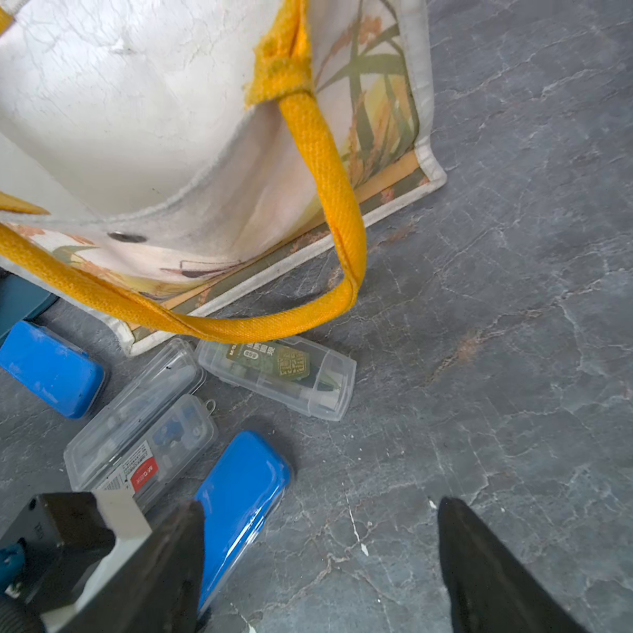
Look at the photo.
the depth at the blue case @ (55, 370)?

approx. 344 mm

How much space is there between your fingertips and the bag @ (59, 130)?

approx. 285 mm

